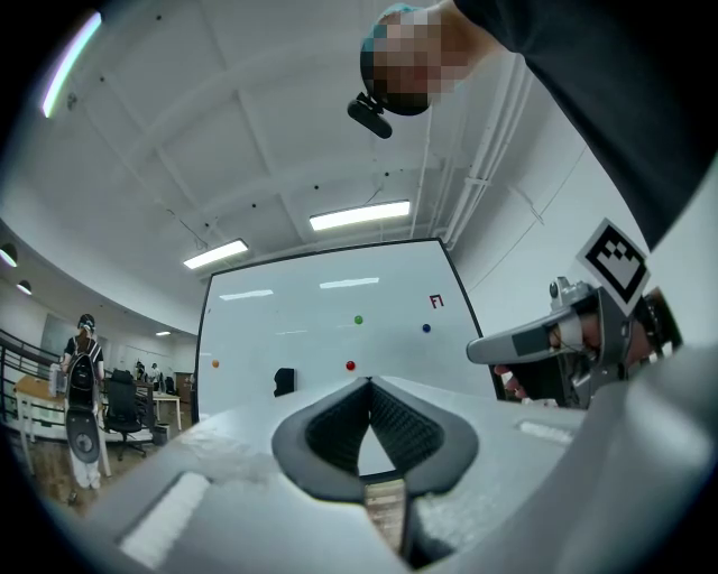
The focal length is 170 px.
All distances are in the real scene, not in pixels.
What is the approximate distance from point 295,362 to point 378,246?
0.591 metres

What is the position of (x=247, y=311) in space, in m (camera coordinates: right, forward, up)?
(-0.476, 0.624, -0.097)

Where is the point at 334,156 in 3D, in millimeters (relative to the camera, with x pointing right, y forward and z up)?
(-340, 1825, 1686)

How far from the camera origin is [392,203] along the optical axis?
1.714 metres

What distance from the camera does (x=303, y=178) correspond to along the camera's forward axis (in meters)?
2.034

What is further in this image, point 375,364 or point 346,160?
point 346,160

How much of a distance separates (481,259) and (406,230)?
1.370 m

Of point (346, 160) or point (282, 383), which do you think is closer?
point (282, 383)

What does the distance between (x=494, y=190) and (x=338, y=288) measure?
2.492 meters

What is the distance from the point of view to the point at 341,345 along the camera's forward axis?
0.566 m

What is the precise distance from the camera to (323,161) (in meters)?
1.872

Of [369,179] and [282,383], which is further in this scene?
[369,179]

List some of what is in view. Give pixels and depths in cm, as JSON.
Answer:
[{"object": "whiteboard", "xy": [336, 326], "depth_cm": 59.6}]

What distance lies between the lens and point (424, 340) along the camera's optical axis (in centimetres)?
56.7

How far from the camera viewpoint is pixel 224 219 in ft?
7.570

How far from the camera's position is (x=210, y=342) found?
21.98 inches

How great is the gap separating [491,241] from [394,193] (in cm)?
160.7

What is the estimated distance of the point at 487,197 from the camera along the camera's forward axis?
6.166 ft
